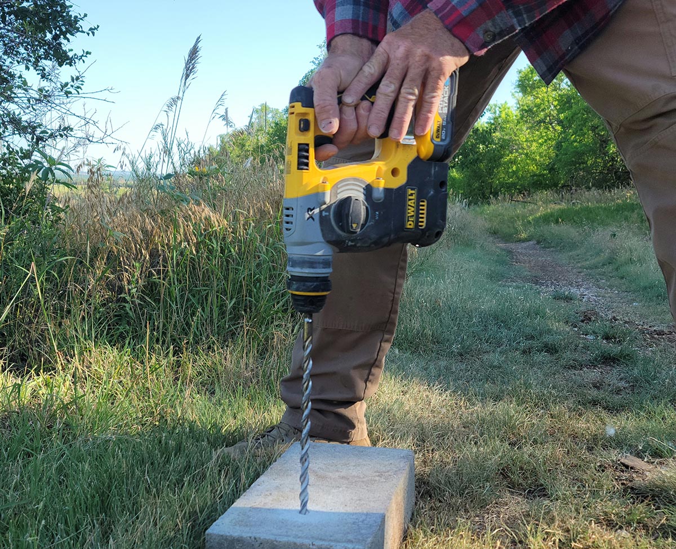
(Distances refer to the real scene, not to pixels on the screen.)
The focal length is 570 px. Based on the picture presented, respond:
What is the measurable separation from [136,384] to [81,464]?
787 millimetres

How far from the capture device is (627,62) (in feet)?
4.78

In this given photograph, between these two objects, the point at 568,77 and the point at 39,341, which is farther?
the point at 39,341

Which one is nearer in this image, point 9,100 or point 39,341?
point 39,341

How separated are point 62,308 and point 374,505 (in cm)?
212

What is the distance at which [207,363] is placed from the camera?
2.84m

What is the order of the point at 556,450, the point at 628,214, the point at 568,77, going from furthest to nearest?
1. the point at 628,214
2. the point at 556,450
3. the point at 568,77

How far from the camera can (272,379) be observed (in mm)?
2717

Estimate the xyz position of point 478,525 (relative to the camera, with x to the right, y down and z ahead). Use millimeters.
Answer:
(423, 754, 1711)

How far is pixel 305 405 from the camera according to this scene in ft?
5.14

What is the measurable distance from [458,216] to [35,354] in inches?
381

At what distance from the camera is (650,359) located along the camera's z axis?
3354mm

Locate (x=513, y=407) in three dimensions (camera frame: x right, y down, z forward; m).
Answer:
(0.76, 0.58, 2.47)

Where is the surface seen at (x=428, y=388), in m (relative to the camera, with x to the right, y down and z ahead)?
(0.45, 0.56, 2.81)

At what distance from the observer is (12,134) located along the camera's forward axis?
3631mm

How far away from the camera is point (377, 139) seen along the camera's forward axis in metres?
1.69

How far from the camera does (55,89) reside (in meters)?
3.87

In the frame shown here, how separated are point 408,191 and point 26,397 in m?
1.75

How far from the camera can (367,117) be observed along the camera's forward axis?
1575mm

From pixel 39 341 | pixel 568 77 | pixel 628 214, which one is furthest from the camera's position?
pixel 628 214

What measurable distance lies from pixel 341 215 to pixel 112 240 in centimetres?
197

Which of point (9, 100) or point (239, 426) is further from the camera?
point (9, 100)

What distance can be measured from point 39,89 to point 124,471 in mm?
3011
